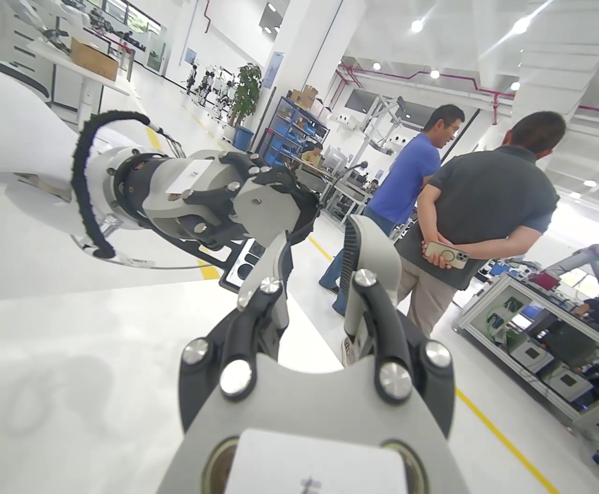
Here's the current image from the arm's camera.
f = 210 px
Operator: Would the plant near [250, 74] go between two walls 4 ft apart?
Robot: Yep
